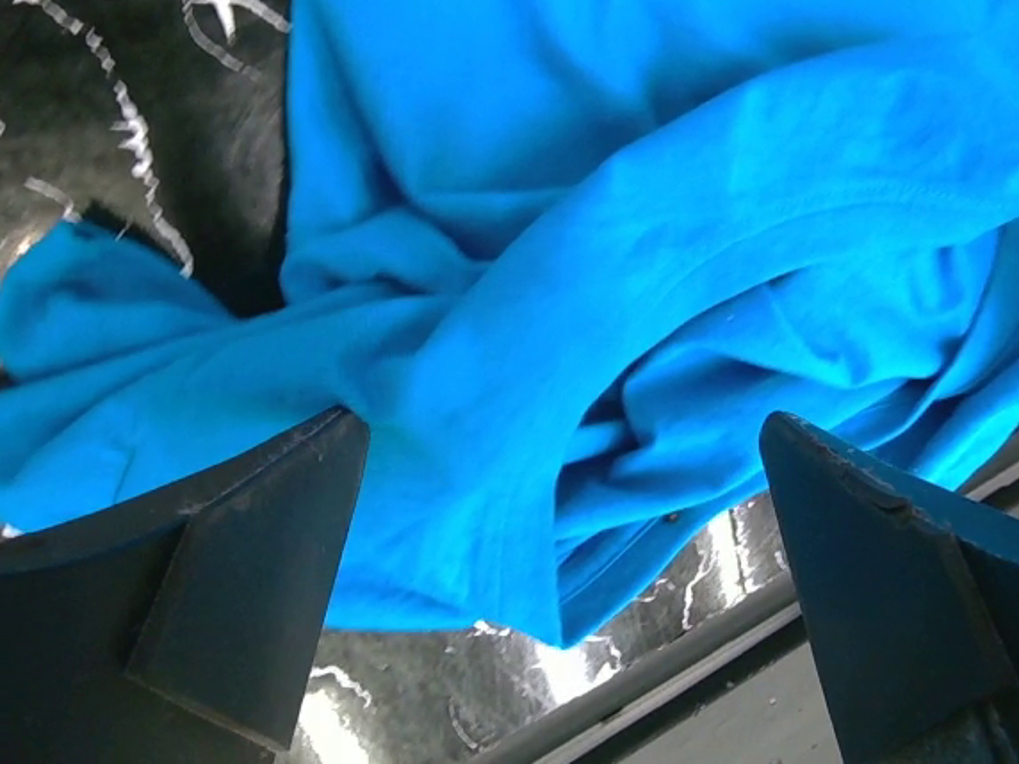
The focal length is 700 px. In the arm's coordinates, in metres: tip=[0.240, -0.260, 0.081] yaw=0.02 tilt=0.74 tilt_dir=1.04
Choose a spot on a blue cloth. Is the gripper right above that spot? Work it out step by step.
Blue cloth: pixel (651, 180)
Spot straight below the gripper: (518, 396)
Gap right in the picture ≈ 0.038 m
Gap up in the picture ≈ 0.052 m
Picture right, in the arm's axes = (cos(yaw), sin(yaw)) = (cos(0.02), sin(0.02)) = (1.000, 0.020)
Picture up, in the arm's axes = (-sin(yaw), cos(yaw)) = (-0.020, 1.000)
Move = gap right × picture right + gap up × picture up = 0.038 × (1.000, 0.020) + 0.052 × (-0.020, 1.000) = (0.037, 0.053) m
Target = tip + move = (0.240, -0.260) + (0.037, 0.053) = (0.277, -0.207) m
Distance to move = √(0.037² + 0.053²) = 0.065 m
Lined up (within 0.02 m)? 0.065 ≥ 0.02, so no
